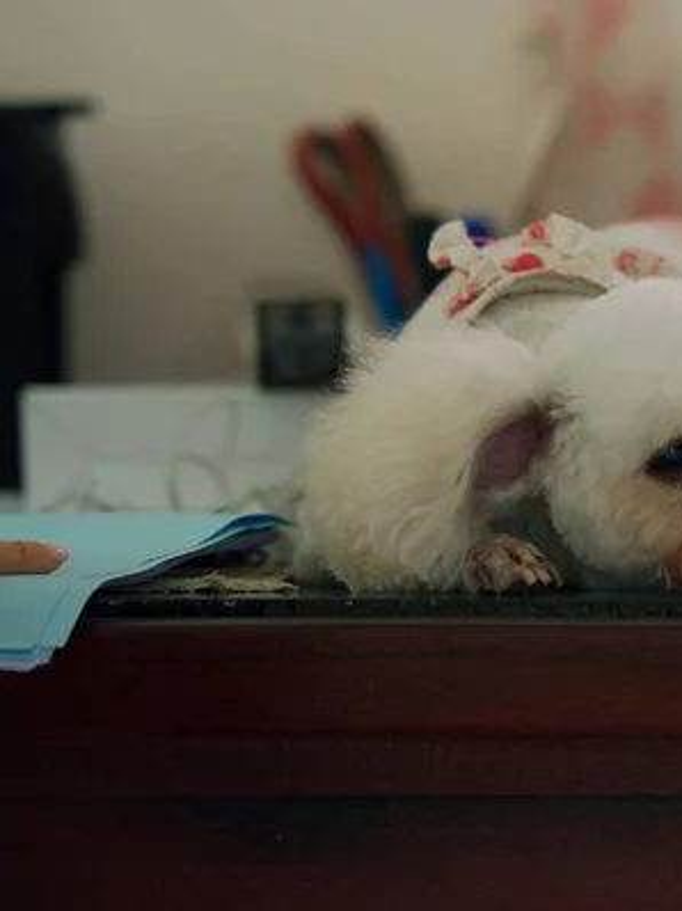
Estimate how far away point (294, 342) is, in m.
1.291
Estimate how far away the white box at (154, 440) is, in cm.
124.9
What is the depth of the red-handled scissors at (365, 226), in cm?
151.5
